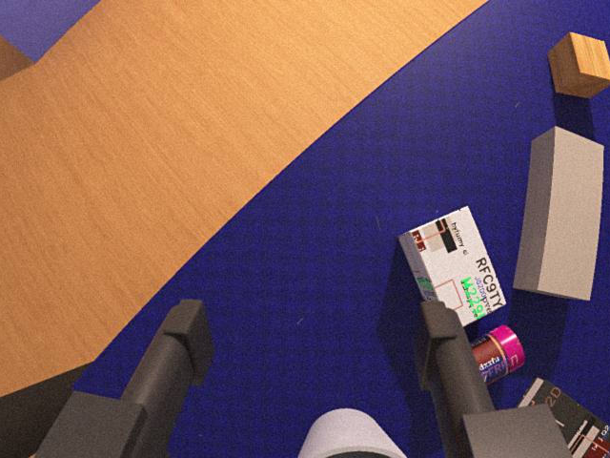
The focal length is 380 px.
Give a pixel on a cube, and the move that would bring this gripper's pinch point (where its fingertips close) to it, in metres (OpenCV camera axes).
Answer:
(580,66), offset (0.213, -0.163, 0.107)

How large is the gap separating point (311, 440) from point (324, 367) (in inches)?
2.31

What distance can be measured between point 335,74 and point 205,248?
93.3cm

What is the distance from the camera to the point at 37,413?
1.286ft

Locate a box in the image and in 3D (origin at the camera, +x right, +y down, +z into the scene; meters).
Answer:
(454, 265), at (0.090, 0.022, 0.221)

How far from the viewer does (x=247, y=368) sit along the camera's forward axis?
0.840 ft

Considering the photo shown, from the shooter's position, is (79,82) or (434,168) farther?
(79,82)

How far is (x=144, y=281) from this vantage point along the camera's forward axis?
3.351 feet

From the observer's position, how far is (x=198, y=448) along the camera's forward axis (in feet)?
0.824

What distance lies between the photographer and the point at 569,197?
0.223 m

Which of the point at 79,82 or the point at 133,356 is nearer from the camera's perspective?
the point at 133,356

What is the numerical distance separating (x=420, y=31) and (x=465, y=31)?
3.087 ft

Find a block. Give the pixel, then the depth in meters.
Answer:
(560, 216), 0.222 meters

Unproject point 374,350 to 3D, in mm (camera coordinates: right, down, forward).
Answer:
(47, 84, 254)

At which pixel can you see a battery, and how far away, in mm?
(498,353), 220 mm

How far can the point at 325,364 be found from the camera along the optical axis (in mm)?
255

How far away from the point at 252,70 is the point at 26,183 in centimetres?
85.1

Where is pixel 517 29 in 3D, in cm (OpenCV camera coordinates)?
(18.6, -18.1, 27.5)

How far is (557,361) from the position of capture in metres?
0.246

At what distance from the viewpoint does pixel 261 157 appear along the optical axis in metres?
1.043

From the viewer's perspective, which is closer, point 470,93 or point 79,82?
point 470,93
